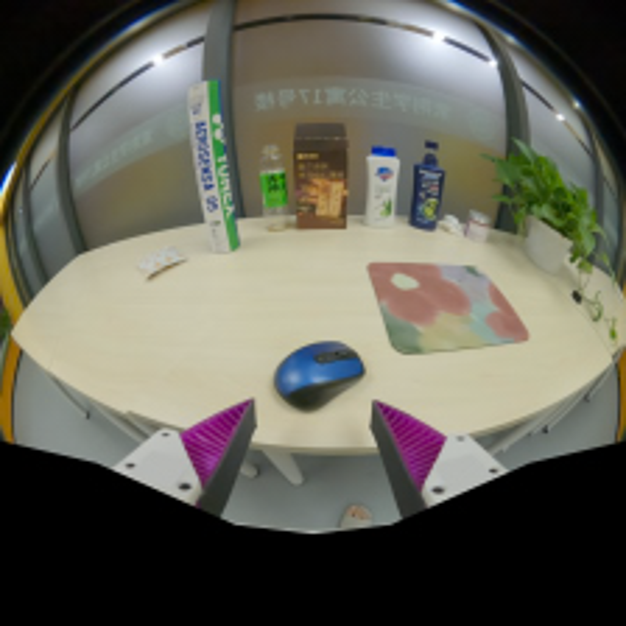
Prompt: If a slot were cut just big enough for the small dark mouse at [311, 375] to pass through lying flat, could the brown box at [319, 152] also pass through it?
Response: No

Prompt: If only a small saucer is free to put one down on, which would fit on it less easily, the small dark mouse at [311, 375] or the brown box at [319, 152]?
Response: The brown box

